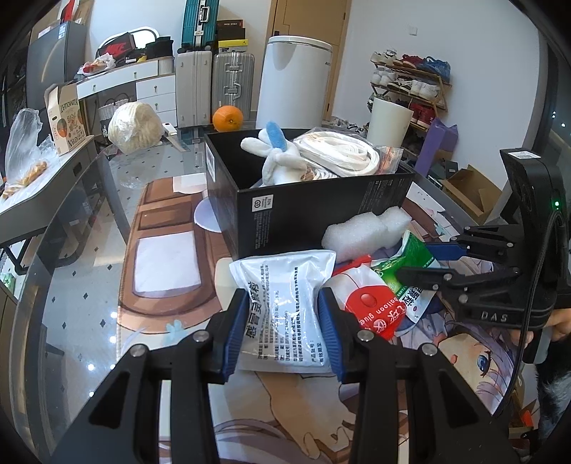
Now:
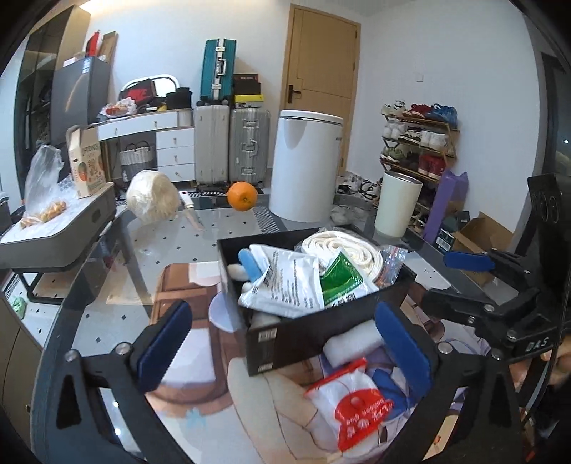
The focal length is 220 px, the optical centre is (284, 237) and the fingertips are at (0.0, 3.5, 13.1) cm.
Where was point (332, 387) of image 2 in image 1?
[337, 281]
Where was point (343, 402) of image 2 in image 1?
[353, 298]
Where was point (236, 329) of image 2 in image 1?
[224, 228]
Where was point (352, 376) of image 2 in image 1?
[359, 270]
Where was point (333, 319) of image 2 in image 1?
[332, 202]
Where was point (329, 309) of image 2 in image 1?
[329, 180]
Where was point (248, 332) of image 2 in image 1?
[242, 192]
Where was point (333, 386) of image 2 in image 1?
[339, 279]
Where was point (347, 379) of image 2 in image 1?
[353, 273]
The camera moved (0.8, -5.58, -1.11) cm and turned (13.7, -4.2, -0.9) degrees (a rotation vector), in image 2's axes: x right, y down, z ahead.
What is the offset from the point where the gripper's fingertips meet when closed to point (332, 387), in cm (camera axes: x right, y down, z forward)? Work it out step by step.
Same point in image 1: (337, 281)
Lens distortion: too large to triangulate
Depth ≈ 14.1 cm
Right of the camera ≈ 3.7 cm
Down from the camera ≈ 11.8 cm
Offset = (right, down, depth) - fingertips = (3.7, 11.8, 14.1) - (0.0, 3.5, 13.1) = (3.7, 8.3, 1.0) cm
If I closed now, would that point be between the fingertips? no
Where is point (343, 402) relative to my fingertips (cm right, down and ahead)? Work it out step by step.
Same point in image 1: (353, 298)
Lens distortion: too large to triangulate
Depth ≈ 12.8 cm
Right of the camera ≈ 4.5 cm
Down from the camera ≈ 12.6 cm
Offset = (right, down, depth) - fingertips = (4.5, 12.6, 12.8) - (0.0, 3.5, 13.1) = (4.5, 9.1, -0.3) cm
If I closed now, would that point be between the fingertips? no
